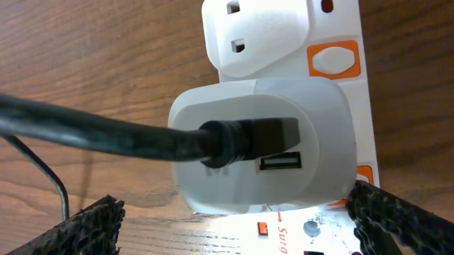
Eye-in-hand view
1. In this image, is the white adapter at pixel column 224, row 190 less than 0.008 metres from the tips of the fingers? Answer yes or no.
No
